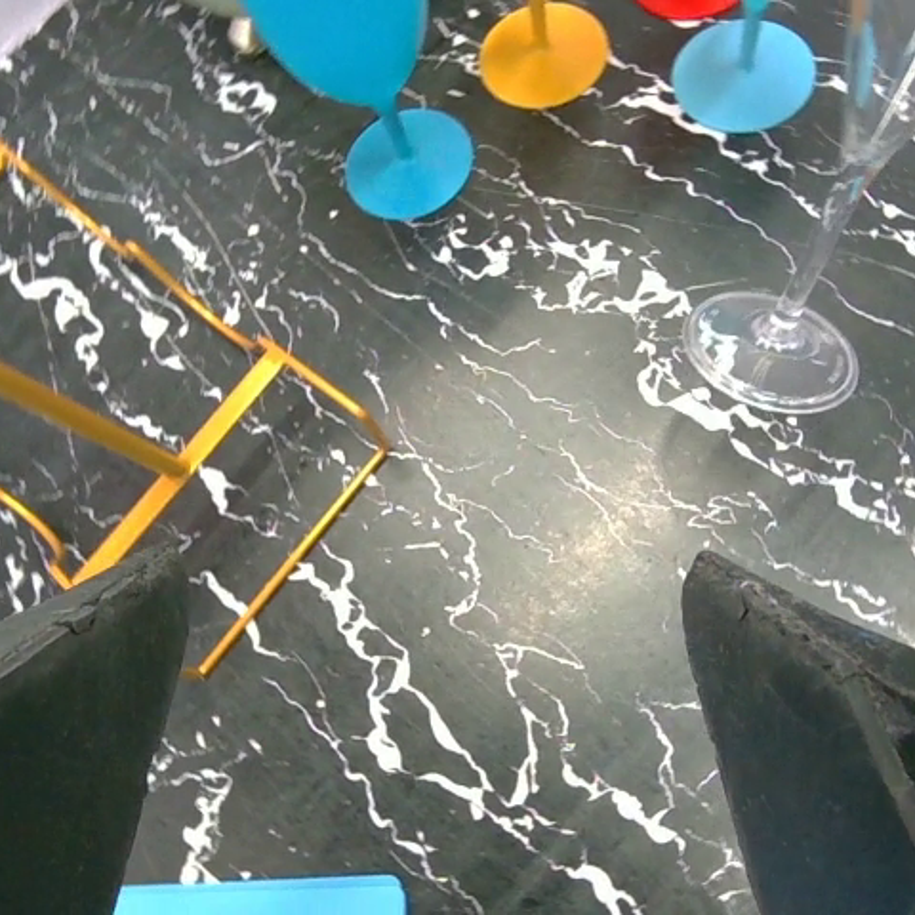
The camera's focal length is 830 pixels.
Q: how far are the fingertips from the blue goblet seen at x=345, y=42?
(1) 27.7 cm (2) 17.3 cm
1
